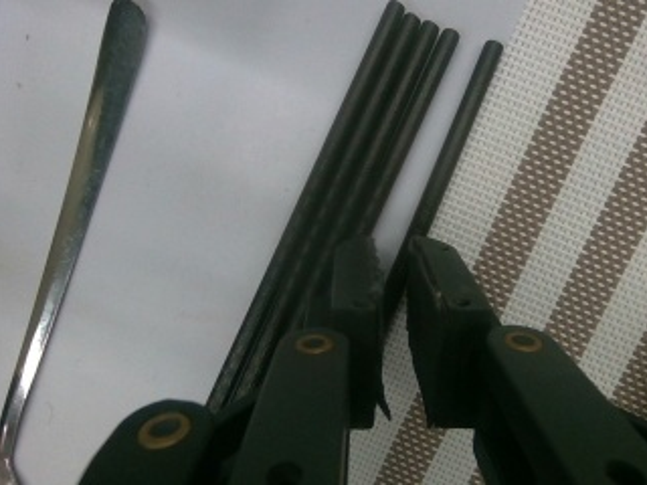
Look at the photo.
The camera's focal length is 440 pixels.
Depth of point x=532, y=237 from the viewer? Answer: 10.5 centimeters
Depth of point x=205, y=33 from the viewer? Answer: 11.1 centimeters
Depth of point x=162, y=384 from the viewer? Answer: 12.4 centimeters
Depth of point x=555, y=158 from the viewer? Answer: 10.2 centimeters
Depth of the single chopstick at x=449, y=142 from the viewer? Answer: 10.4 centimeters
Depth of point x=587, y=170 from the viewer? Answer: 10.1 centimeters
